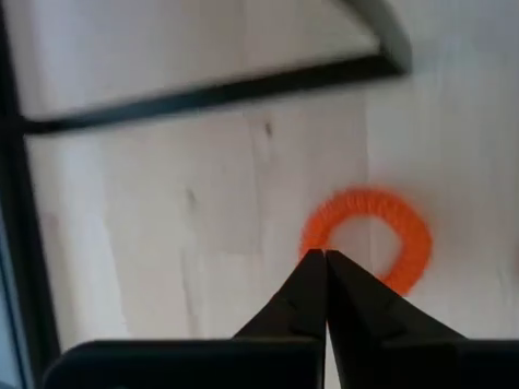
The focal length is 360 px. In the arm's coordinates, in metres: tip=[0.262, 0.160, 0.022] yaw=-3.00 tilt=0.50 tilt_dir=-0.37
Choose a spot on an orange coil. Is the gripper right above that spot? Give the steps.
Orange coil: at (353, 202)
Spot straight below the gripper: (347, 242)
Gap right in the picture ≈ 0.002 m
Gap up in the picture ≈ 0.015 m
Picture right, in the arm's axes = (cos(yaw), sin(yaw)) = (cos(-3.00), sin(-3.00)) = (-0.990, -0.141)
Picture up, in the arm's axes = (-sin(yaw), cos(yaw)) = (0.141, -0.990)
Move = gap right × picture right + gap up × picture up = 0.002 × (-0.990, -0.141) + 0.015 × (0.141, -0.990) = (0.000, -0.015) m
Target = tip + move = (0.262, 0.160) + (0.000, -0.015) = (0.262, 0.145) m
Distance to move = √(0.000² + (-0.015)²) = 0.015 m
Lined up (within 0.02 m)? 0.015 < 0.02, so yes
